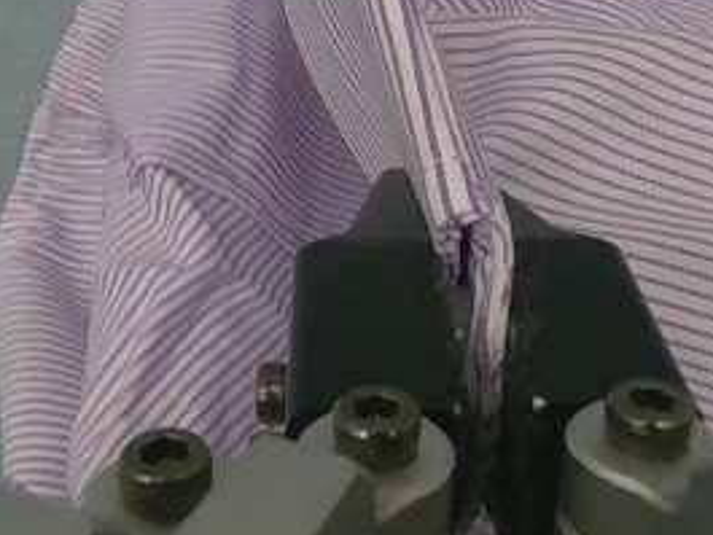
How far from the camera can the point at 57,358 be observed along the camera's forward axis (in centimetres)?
16.9

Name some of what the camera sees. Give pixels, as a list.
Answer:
- shirt (690, 60)

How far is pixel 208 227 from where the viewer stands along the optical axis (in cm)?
16.5

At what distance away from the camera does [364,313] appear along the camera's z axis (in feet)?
0.49

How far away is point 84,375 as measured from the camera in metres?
0.16

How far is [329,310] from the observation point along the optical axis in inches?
5.92
